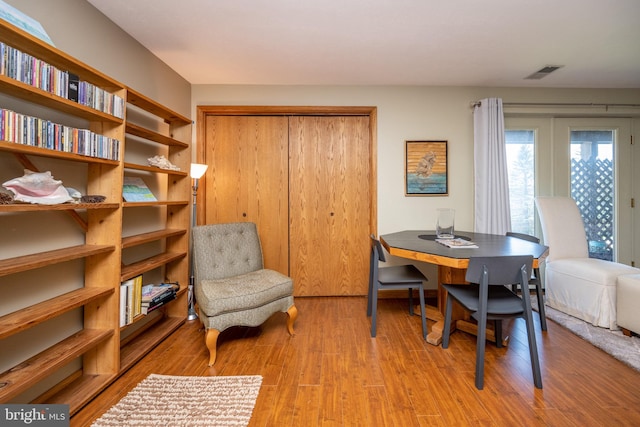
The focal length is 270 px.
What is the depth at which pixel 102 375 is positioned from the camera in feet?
5.60

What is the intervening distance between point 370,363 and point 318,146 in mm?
2278

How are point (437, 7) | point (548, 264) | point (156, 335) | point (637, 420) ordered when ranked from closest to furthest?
point (637, 420) → point (437, 7) → point (156, 335) → point (548, 264)

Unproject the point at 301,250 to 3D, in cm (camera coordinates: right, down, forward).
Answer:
(-22, 44, 320)

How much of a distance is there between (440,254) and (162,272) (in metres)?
2.43

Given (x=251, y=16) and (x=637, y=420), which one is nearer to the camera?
(x=637, y=420)

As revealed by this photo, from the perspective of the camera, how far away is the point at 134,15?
1.91m

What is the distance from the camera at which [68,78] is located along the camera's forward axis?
55.3 inches

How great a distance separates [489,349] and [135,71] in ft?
11.6

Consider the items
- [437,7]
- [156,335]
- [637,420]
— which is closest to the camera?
[637,420]

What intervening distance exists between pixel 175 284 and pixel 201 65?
209cm

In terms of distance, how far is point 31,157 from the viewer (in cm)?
144

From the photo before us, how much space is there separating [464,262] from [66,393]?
2481 mm

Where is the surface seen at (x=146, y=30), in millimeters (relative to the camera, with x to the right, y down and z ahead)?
(-1332, -1405, 2084)

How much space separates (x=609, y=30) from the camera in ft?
6.86

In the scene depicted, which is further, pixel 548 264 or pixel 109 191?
pixel 548 264

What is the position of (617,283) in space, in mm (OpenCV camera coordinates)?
(2481, 584, 2264)

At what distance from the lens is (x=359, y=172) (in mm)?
3209

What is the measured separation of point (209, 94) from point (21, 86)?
2099 mm

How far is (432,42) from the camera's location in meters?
2.24

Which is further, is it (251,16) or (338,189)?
(338,189)

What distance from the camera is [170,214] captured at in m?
2.52

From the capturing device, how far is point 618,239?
3.25 metres
